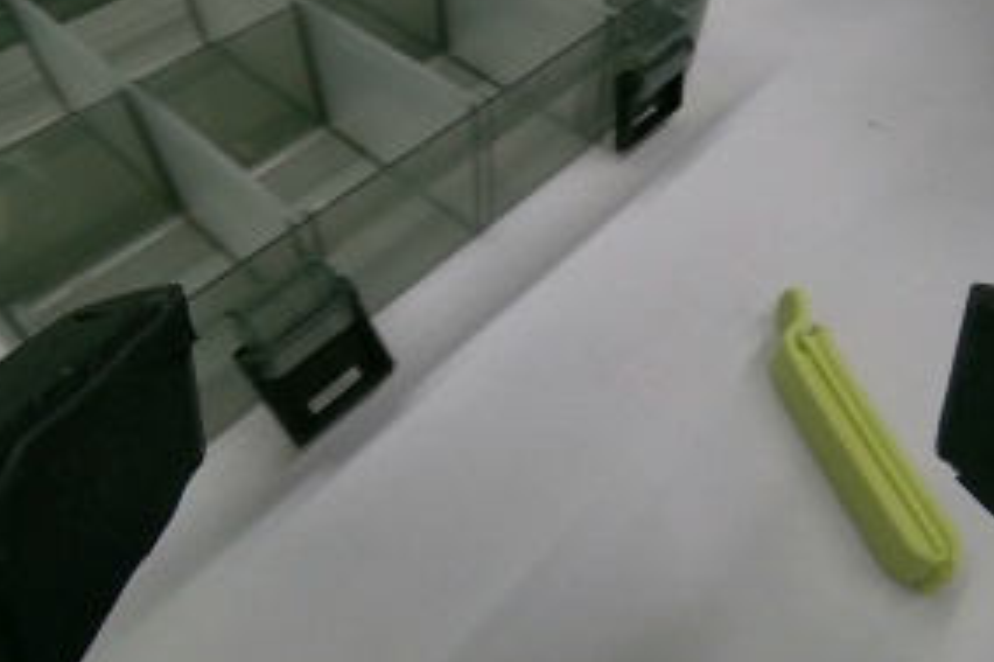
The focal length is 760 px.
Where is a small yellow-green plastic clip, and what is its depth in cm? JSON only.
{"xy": [890, 506], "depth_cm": 14.1}
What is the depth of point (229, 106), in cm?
19.3
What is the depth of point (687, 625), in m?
0.141
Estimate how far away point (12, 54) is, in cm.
20.8
